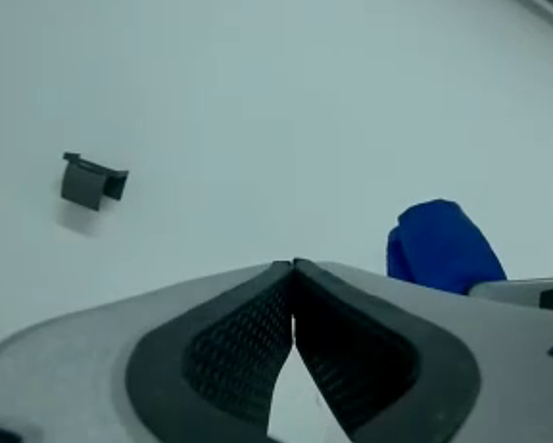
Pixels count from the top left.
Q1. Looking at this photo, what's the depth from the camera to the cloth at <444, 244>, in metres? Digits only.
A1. 0.206

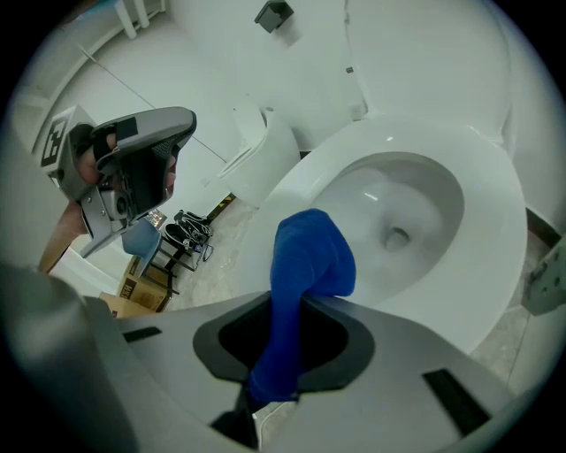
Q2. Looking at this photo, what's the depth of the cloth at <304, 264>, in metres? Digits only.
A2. 0.100

